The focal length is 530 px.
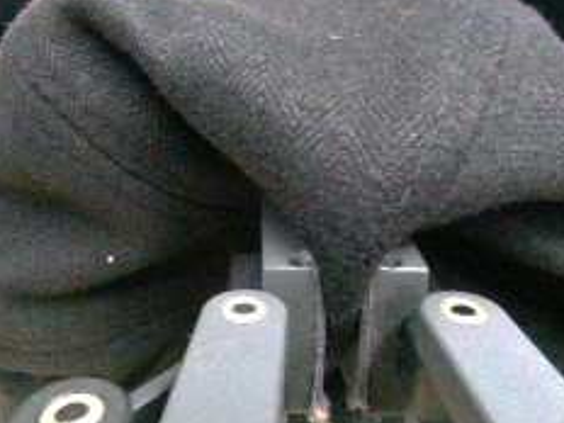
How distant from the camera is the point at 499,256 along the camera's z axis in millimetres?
95

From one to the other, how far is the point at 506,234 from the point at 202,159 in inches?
2.12

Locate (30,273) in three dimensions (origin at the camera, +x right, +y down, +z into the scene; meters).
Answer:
(-0.044, 0.011, 0.092)

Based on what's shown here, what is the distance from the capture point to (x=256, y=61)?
7.8 cm

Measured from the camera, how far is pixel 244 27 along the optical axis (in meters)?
0.082

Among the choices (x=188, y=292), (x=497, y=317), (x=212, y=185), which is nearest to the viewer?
(x=497, y=317)

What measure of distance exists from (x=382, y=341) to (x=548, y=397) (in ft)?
0.099

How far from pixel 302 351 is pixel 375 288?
15 millimetres

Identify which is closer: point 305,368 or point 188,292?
point 305,368

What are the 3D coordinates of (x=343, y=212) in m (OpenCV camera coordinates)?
(0.009, 0.000, 0.077)

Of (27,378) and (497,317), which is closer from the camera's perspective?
(497,317)

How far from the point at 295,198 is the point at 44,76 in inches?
1.72

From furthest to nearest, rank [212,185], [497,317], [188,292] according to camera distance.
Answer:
1. [188,292]
2. [212,185]
3. [497,317]

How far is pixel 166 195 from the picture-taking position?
0.301 feet

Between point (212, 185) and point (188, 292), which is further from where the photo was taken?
point (188, 292)

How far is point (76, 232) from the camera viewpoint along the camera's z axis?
0.093 meters

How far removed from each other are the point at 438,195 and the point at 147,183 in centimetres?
4.8

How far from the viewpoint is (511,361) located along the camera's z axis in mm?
63

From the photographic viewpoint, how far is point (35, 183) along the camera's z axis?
8.8 cm

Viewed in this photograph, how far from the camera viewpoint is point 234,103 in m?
0.076

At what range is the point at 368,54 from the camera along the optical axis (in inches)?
3.39

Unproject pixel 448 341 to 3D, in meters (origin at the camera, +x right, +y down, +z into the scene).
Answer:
(0.021, 0.016, 0.068)
